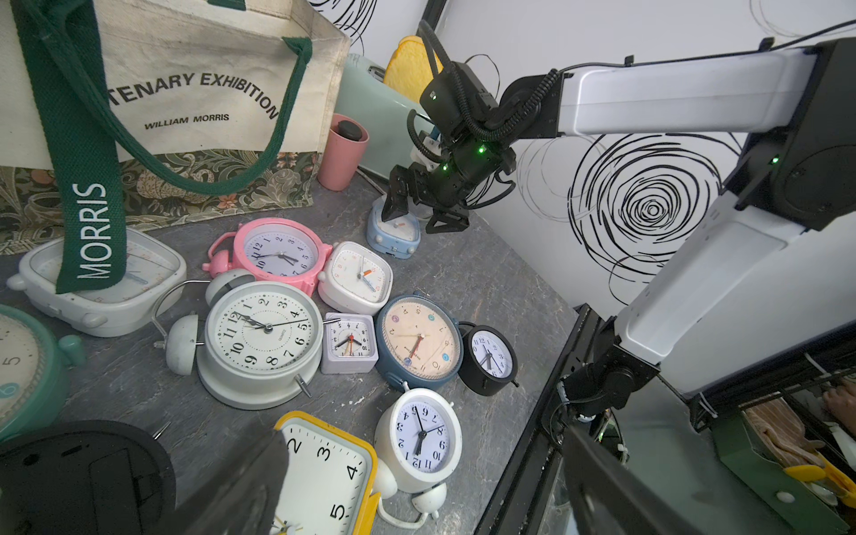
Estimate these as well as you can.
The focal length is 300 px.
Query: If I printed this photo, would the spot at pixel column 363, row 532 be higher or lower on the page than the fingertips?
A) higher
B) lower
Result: B) lower
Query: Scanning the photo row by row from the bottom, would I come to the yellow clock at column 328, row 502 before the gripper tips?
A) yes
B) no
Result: A) yes
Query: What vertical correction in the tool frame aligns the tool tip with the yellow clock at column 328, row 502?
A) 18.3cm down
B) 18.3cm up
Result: A) 18.3cm down
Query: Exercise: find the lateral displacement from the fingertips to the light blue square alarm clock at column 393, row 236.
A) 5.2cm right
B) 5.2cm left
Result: B) 5.2cm left
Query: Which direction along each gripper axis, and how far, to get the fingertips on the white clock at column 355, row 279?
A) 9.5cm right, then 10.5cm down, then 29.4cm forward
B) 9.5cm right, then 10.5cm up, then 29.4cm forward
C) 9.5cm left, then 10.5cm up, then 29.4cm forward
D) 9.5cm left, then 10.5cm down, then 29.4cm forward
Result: D) 9.5cm left, then 10.5cm down, then 29.4cm forward
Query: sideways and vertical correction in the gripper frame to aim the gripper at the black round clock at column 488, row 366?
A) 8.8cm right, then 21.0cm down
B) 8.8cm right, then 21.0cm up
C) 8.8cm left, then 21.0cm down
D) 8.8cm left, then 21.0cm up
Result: A) 8.8cm right, then 21.0cm down
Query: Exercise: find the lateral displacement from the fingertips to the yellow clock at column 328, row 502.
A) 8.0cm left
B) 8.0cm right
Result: A) 8.0cm left
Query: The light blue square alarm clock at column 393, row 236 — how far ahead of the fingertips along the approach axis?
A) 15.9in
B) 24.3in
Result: A) 15.9in
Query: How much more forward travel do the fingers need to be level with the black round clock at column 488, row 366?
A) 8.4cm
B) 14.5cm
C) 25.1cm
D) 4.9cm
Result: C) 25.1cm
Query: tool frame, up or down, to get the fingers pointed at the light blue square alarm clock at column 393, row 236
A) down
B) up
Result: A) down
